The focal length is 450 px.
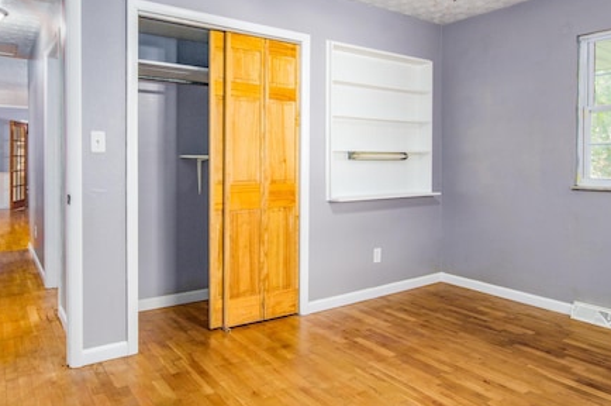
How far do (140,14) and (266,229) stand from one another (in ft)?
5.83

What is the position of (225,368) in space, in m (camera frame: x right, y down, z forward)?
(-0.49, 1.00, 2.75)

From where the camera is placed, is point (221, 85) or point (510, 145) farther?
point (510, 145)

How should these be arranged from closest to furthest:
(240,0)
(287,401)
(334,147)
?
(287,401)
(240,0)
(334,147)

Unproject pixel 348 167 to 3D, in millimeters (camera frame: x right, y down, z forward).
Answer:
(398, -345, 4219)

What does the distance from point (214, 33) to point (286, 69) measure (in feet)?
2.13

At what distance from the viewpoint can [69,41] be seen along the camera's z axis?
2588 millimetres

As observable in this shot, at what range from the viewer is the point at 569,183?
3809 millimetres

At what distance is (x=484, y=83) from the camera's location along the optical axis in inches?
171

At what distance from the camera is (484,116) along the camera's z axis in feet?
14.4

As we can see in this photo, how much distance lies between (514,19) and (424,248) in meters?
2.32

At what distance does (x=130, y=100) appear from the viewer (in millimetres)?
2808

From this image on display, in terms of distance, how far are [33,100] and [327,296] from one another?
4.51 meters

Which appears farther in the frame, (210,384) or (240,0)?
(240,0)

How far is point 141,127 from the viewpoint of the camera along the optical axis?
3.73 metres

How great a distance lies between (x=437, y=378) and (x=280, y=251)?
4.85 ft

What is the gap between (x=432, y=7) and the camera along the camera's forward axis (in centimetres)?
407

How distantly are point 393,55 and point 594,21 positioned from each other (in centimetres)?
160

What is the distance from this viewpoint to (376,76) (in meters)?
4.31

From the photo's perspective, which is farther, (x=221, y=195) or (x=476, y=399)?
(x=221, y=195)

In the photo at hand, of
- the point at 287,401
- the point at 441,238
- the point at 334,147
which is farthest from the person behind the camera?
the point at 441,238

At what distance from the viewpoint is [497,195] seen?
432 cm

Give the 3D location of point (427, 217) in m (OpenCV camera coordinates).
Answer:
(1.25, 0.14, 4.69)
